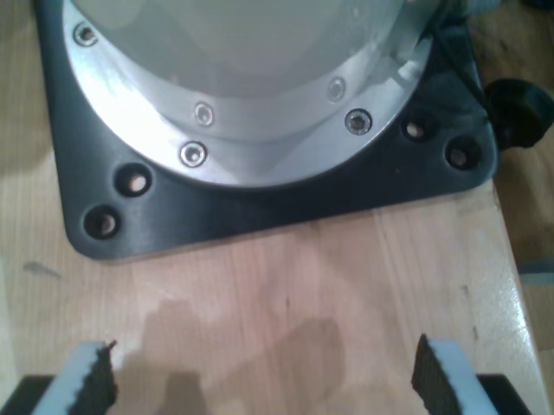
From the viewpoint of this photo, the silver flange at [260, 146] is 0.17 m away.
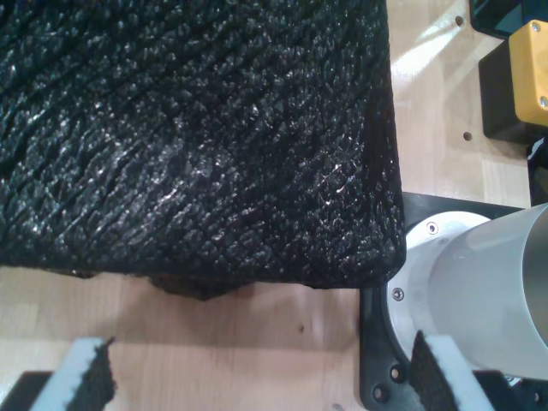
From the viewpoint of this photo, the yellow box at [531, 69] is 0.36 m away.
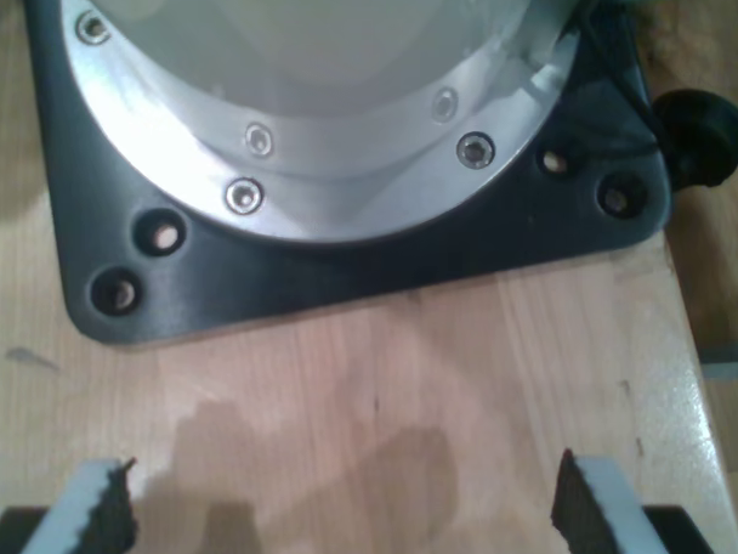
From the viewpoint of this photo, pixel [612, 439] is 0.18 m away.
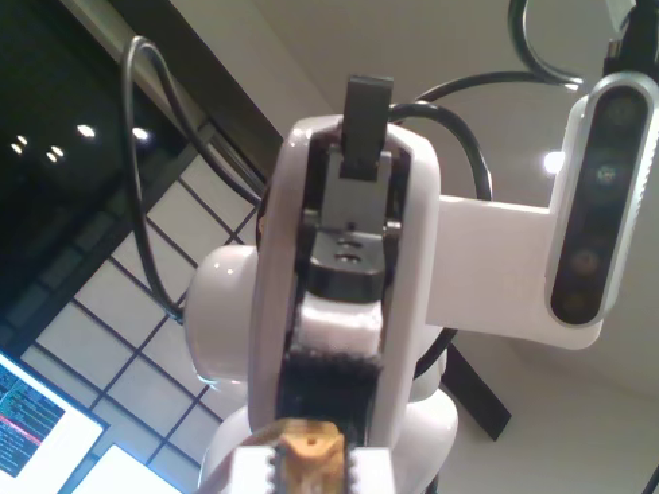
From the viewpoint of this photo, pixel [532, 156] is 3.31 m away.
